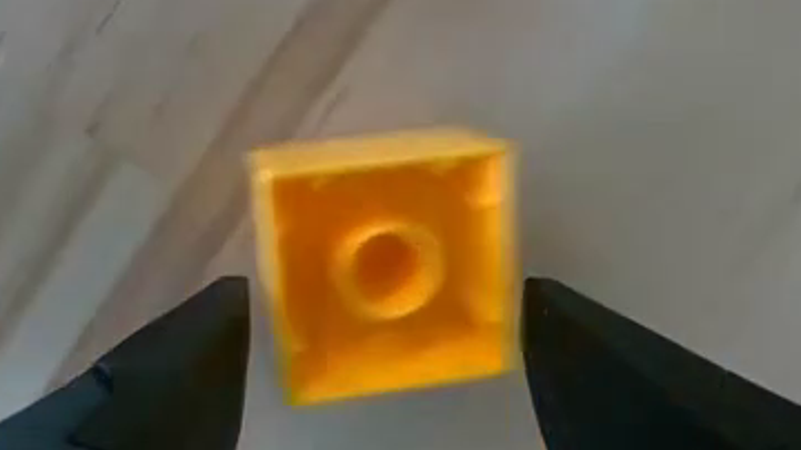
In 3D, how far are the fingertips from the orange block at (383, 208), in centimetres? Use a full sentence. The orange block at (383, 208) lies roughly 2.0 centimetres from the fingertips.
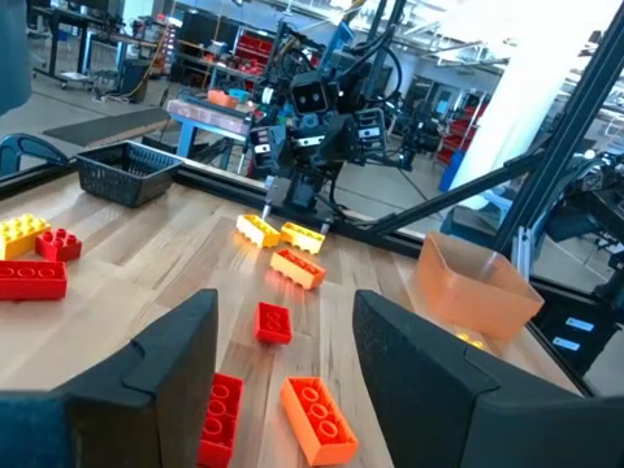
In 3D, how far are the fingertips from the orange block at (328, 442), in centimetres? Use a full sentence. The orange block at (328, 442) lies roughly 21.6 centimetres from the fingertips.
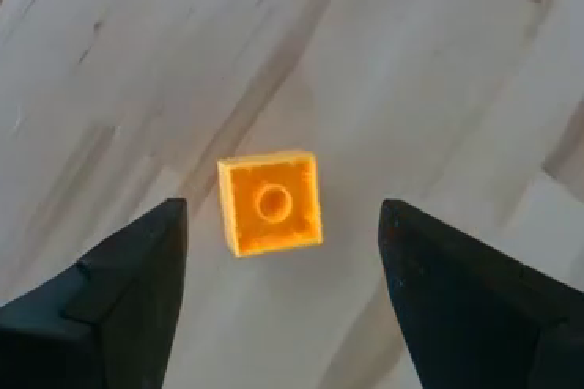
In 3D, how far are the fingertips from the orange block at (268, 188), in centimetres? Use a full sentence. The orange block at (268, 188) lies roughly 7.1 centimetres from the fingertips.
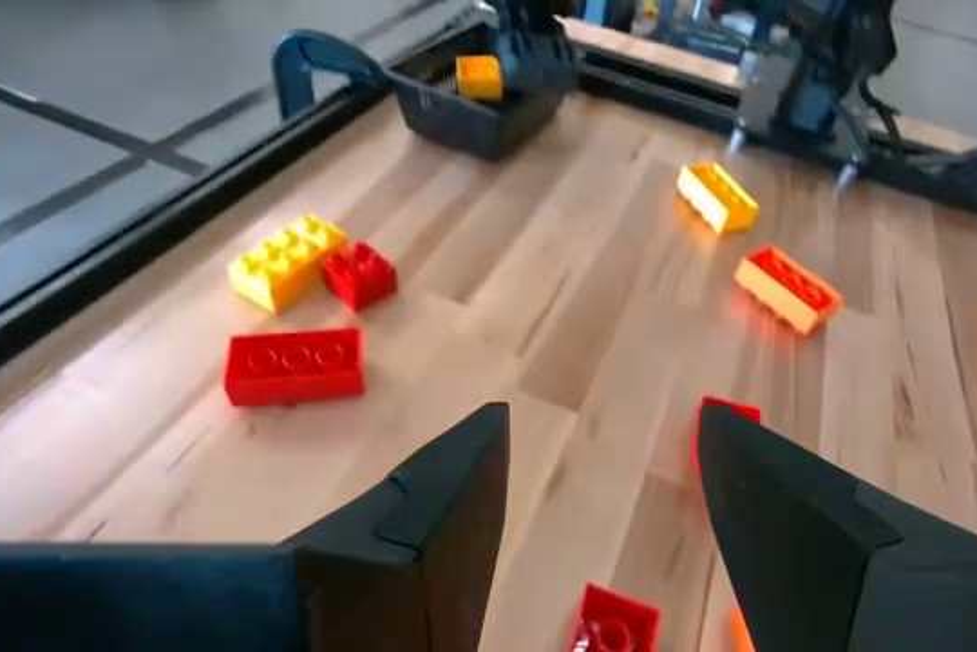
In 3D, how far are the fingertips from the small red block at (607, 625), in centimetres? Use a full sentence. The small red block at (607, 625) lies roughly 15.9 centimetres from the fingertips.
